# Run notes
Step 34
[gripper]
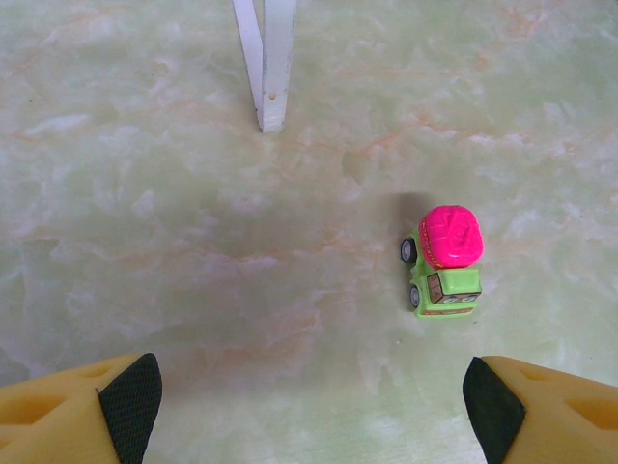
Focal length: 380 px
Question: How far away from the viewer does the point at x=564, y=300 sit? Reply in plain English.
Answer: From the lens, the point at x=564, y=300 is about 20.8 centimetres away.

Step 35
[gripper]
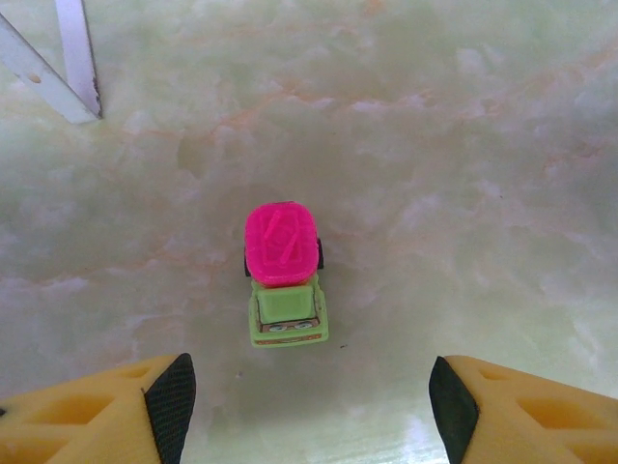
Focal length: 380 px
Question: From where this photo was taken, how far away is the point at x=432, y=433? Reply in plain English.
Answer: From the lens, the point at x=432, y=433 is about 15.0 centimetres away.

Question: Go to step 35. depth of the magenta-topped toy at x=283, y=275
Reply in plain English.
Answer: The camera depth at the magenta-topped toy at x=283, y=275 is 12.6 centimetres.

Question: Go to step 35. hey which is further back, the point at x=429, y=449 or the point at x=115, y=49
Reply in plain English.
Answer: Checking the point at x=429, y=449 against the point at x=115, y=49, the farther from the camera turns out to be the point at x=115, y=49.

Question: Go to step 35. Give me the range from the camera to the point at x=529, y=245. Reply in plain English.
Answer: The depth of the point at x=529, y=245 is 16.8 centimetres.

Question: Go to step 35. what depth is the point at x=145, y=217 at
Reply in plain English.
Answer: From where the picture was taken, the point at x=145, y=217 is about 16.2 centimetres away.

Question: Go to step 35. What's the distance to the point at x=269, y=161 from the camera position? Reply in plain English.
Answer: The range from the camera to the point at x=269, y=161 is 17.0 centimetres.

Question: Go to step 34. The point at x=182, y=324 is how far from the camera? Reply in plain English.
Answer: From where the picture was taken, the point at x=182, y=324 is about 17.5 centimetres away.

